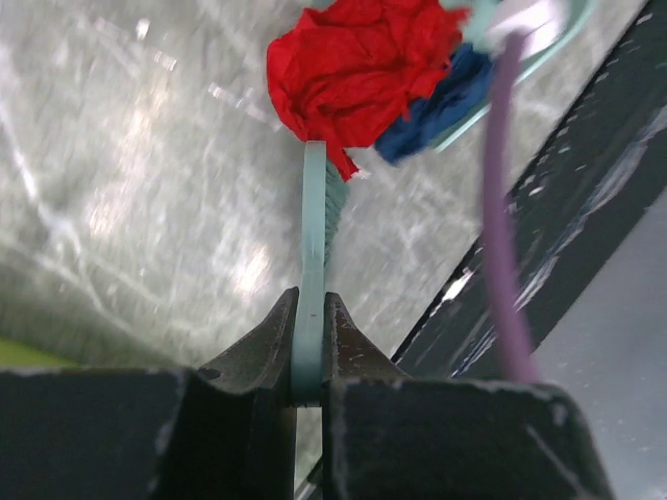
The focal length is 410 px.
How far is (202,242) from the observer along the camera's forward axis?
10.48 inches

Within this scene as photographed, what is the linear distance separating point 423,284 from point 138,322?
21.0 cm

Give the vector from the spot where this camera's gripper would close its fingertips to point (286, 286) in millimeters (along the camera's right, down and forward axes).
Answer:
(-27, 7, 144)

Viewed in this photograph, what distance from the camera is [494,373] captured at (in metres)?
0.368

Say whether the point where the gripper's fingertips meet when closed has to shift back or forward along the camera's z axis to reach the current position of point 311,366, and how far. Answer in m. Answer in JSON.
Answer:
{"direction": "back", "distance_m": 0.069}

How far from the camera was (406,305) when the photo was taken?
0.322 meters

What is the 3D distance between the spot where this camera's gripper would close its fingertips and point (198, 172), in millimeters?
141

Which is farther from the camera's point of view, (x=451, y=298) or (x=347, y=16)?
(x=451, y=298)

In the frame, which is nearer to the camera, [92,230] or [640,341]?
[92,230]

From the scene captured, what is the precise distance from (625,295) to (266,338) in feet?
1.280

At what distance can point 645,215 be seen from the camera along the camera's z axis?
0.331 meters

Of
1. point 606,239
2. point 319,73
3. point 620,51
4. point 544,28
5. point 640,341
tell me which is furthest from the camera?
point 640,341

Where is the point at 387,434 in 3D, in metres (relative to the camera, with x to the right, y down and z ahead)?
(0.004, 0.015, 0.032)

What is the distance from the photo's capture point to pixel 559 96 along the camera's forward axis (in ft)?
0.907

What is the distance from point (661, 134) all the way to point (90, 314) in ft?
1.406

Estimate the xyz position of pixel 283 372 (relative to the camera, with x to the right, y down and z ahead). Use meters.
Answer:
(-0.009, 0.022, 0.075)

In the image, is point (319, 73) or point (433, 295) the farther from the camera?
point (433, 295)

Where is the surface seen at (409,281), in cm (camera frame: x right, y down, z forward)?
(5.9, 2.2, 31.4)

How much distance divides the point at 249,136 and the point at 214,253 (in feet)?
0.263

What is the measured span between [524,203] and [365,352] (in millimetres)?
263

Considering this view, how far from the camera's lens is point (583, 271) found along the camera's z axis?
0.342m

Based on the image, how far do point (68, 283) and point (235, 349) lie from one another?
0.225 meters

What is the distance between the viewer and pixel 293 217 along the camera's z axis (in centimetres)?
27.2

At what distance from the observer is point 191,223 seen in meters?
0.259

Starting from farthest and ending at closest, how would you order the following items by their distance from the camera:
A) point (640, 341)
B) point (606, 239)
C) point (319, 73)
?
point (640, 341) > point (606, 239) > point (319, 73)

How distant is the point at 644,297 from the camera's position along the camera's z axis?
14.65 inches

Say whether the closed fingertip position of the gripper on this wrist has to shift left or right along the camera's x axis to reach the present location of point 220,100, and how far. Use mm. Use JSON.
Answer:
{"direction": "left", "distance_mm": 58}
